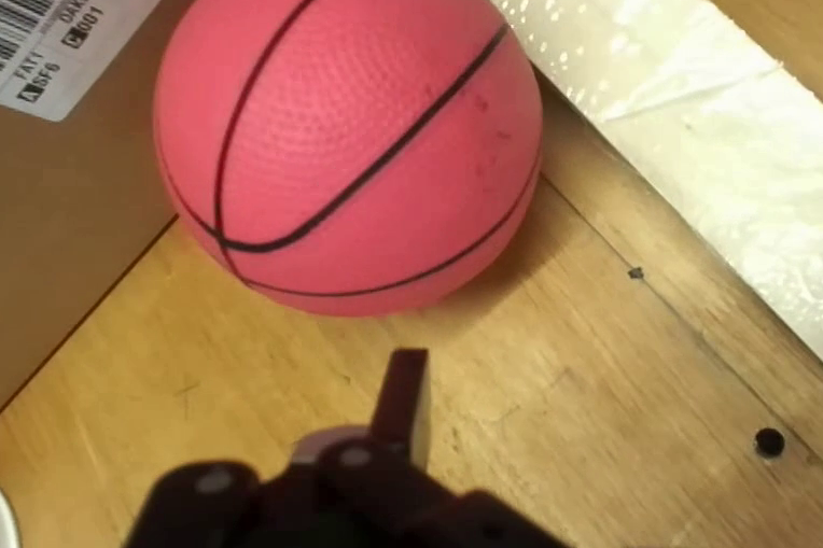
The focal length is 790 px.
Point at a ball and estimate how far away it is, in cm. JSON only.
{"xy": [352, 125], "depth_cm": 19.2}
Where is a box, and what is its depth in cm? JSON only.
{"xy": [28, 198], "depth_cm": 29.9}
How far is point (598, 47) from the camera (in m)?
0.259
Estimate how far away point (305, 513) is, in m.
0.111
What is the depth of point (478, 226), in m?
0.218
